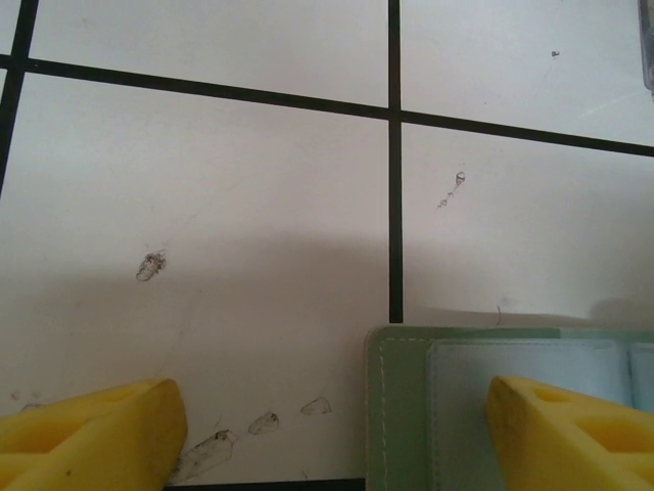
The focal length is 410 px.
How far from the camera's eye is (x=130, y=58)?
4.18 inches

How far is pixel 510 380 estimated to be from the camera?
0.086 metres

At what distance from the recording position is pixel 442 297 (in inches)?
4.39

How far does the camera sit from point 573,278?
0.121 meters

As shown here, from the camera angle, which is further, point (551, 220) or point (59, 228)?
point (551, 220)

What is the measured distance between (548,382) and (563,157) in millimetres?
71

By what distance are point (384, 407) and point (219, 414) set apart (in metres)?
0.040

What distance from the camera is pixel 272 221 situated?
106 millimetres

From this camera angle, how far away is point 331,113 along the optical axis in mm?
115

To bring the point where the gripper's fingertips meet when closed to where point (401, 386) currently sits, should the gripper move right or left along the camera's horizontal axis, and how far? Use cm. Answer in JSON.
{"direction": "right", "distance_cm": 1.8}

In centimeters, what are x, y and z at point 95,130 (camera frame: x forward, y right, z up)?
(10.1, -5.8, 3.0)

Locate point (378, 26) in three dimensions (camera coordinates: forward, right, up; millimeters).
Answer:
(124, 17, 69)

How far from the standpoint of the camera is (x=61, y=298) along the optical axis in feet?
0.303

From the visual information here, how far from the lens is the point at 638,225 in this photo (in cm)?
13.0

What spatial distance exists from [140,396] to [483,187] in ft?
0.344

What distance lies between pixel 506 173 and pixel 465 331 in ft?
0.169

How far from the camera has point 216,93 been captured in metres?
0.109

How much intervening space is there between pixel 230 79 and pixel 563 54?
11.3 cm

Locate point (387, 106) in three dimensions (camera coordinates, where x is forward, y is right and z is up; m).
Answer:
(0.119, 0.019, 0.042)

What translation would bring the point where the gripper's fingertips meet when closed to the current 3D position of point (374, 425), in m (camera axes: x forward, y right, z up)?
(0.004, 0.011, -0.009)

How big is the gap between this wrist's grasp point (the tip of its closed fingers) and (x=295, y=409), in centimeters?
1.1

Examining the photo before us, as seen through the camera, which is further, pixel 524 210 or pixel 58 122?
pixel 524 210

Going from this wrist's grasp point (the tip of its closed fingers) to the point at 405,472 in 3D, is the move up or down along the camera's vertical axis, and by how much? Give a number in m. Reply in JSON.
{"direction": "down", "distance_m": 0.020}

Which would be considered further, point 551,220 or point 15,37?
point 551,220

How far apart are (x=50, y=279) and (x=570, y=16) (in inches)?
7.14
